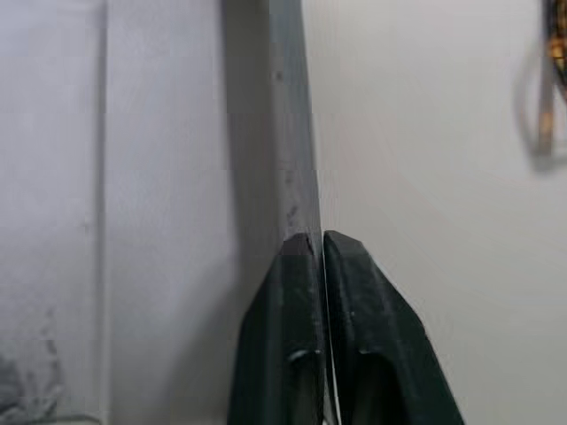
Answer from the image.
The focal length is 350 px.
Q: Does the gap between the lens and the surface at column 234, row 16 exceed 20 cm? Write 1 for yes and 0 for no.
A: 0
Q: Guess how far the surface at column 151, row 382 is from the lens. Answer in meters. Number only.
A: 0.091
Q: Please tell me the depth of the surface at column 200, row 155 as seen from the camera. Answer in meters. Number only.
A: 0.107
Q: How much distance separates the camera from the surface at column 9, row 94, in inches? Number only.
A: 4.6
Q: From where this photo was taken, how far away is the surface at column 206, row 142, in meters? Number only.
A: 0.109
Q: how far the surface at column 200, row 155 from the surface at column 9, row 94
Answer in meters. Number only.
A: 0.073
